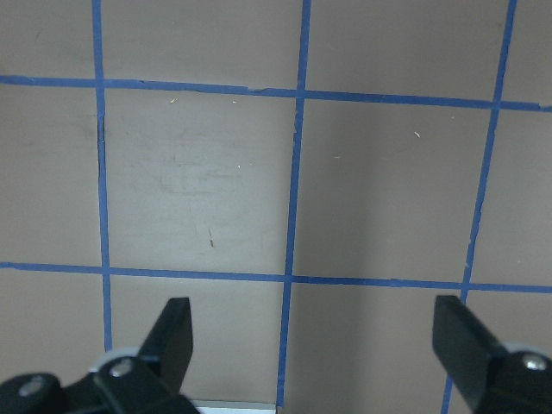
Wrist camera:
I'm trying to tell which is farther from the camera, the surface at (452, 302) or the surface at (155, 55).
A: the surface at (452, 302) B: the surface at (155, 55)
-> B
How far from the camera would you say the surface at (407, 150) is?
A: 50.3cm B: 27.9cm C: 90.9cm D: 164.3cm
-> A
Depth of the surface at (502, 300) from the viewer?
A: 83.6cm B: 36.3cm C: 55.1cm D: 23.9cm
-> C
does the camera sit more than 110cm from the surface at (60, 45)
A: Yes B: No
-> B
